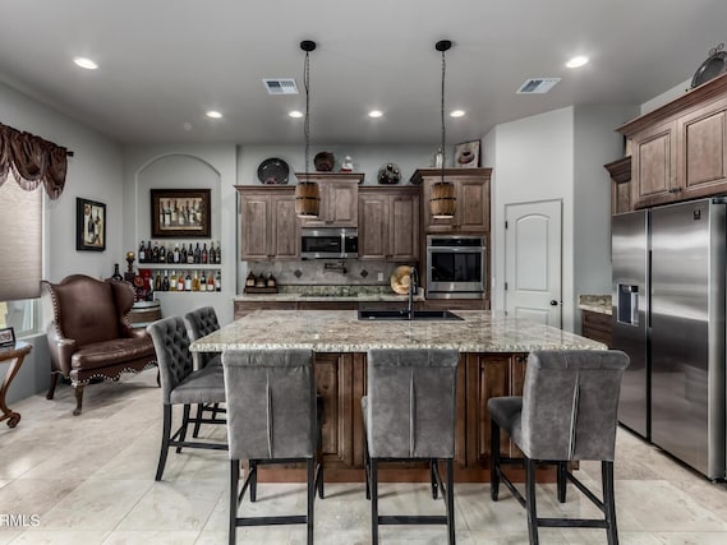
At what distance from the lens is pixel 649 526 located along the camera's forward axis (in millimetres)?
2122

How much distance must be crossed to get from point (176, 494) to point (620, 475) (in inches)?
105

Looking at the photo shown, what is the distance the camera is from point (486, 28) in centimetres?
292

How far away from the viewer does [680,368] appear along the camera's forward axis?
2730 millimetres

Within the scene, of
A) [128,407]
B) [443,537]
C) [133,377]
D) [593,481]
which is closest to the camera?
[443,537]

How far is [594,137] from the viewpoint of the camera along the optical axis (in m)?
4.37

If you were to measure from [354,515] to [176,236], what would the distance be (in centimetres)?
464

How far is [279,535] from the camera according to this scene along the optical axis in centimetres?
204

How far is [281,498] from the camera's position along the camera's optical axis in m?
2.33

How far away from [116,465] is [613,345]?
373 cm

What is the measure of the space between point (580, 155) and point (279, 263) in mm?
3827

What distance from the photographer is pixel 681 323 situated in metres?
2.71

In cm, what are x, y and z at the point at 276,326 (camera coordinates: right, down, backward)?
(-57, 35, -276)

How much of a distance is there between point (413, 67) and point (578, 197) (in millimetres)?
2195

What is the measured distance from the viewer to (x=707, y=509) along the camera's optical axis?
7.44ft

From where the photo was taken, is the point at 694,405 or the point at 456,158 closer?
the point at 694,405

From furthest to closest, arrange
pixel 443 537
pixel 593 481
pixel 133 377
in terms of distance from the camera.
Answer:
1. pixel 133 377
2. pixel 593 481
3. pixel 443 537

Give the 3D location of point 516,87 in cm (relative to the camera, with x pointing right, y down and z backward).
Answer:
(140, -170, -390)

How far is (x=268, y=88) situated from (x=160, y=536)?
3472mm

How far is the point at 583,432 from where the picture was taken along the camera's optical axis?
6.07 ft

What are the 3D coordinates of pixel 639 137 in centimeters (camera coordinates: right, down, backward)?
(213, -105, -331)

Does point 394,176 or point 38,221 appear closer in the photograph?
point 38,221

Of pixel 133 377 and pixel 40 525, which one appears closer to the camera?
pixel 40 525
